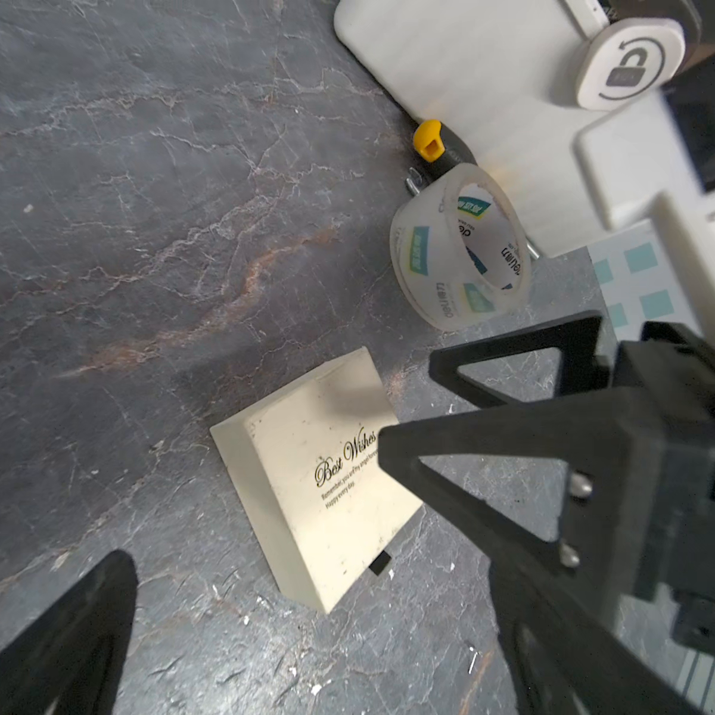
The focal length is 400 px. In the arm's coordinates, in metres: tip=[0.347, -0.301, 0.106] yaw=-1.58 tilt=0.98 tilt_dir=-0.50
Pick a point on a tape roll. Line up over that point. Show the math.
Tape roll: at (459, 248)
Where the gripper would land: (185, 543)
Gap right in the image ≈ 0.143 m
Gap up in the image ≈ 0.157 m
Image right, in the arm's axes = (cos(yaw), sin(yaw)) = (cos(-1.58), sin(-1.58)) = (-0.009, -1.000)
Image up, in the arm's axes = (-sin(yaw), cos(yaw)) = (1.000, -0.009)
Move = gap right · image right + gap up · image up = 0.143 · (-0.009, -1.000) + 0.157 · (1.000, -0.009) = (0.156, -0.144) m
Target = tip + move = (0.347, -0.301) + (0.156, -0.144) = (0.503, -0.445) m
Length of the move = √(0.156² + (-0.144)²) = 0.212 m
Lined up before moving (within 0.02 m)? 0.212 ≥ 0.02, so no
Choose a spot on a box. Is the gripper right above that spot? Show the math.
Box: at (316, 483)
Where the gripper would land: (185, 543)
Gap right in the image ≈ 0.041 m
Gap up in the image ≈ 0.021 m
Image right, in the arm's axes = (cos(yaw), sin(yaw)) = (cos(-1.58), sin(-1.58)) = (-0.009, -1.000)
Image up, in the arm's axes = (-sin(yaw), cos(yaw)) = (1.000, -0.009)
Move = gap right · image right + gap up · image up = 0.041 · (-0.009, -1.000) + 0.021 · (1.000, -0.009) = (0.021, -0.041) m
Target = tip + move = (0.347, -0.301) + (0.021, -0.041) = (0.368, -0.342) m
Length of the move = √(0.021² + (-0.041)²) = 0.046 m
Lined up (within 0.02 m)? 0.046 ≥ 0.02, so no
